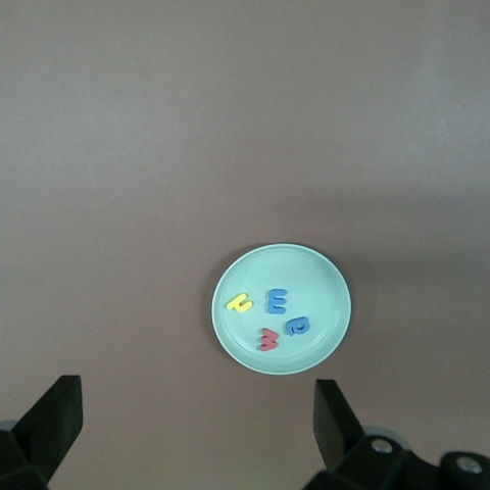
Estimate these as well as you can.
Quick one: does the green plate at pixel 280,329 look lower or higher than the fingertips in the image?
The green plate at pixel 280,329 is higher in the image.

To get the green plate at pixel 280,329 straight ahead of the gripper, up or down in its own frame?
It's down in the gripper's frame.

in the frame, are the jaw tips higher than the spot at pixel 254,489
Yes.

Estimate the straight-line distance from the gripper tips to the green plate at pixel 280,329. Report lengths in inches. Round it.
18 in from the fingertips.

